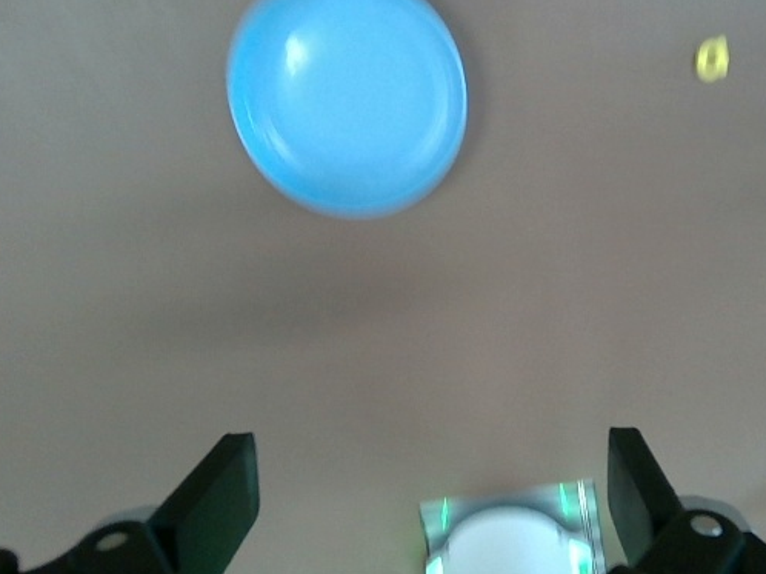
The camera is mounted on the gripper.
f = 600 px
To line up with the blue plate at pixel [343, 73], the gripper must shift left.
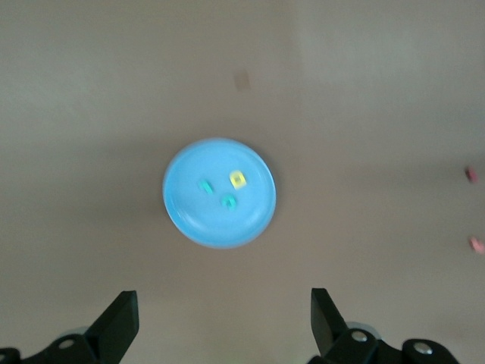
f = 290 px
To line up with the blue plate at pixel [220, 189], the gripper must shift left.
